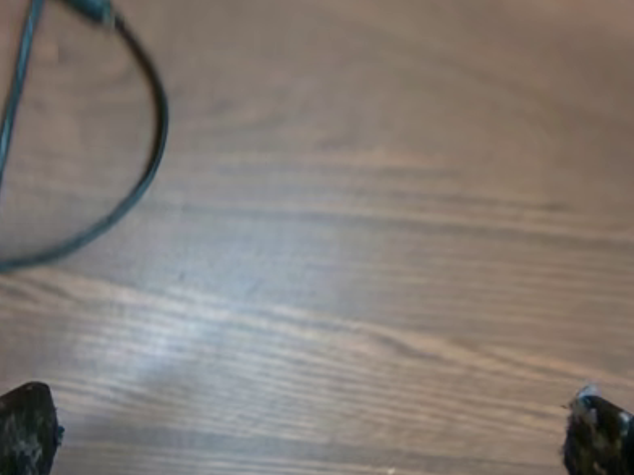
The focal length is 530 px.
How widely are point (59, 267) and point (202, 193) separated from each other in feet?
0.279

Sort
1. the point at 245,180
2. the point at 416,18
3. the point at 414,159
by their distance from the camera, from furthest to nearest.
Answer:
the point at 416,18, the point at 414,159, the point at 245,180

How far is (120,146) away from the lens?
289mm

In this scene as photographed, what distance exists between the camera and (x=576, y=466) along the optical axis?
3.63 inches

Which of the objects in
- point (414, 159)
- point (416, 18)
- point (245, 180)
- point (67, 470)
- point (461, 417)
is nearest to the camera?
point (67, 470)

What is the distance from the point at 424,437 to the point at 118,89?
276mm

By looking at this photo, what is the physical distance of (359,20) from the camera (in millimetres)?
371

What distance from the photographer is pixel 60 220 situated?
0.270 meters

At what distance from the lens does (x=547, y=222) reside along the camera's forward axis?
40.3 centimetres

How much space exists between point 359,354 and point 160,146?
16.9cm

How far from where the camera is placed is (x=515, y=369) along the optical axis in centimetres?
36.4

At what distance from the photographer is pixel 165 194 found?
29.4 centimetres

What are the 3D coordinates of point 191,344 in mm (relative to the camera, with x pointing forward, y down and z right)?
(283, 58, -67)

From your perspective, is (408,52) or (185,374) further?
(408,52)

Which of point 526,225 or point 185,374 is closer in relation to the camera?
point 185,374

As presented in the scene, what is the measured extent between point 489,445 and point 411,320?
0.098 meters

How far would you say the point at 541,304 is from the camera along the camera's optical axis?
0.384 metres

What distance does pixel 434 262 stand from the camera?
355 millimetres

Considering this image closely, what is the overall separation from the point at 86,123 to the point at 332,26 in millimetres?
177

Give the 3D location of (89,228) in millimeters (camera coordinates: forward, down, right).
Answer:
(275, -5, -119)

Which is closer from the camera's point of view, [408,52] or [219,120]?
[219,120]

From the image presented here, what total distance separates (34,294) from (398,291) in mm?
208

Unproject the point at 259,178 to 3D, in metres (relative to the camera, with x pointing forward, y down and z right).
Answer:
(0.317, -0.036, -0.035)
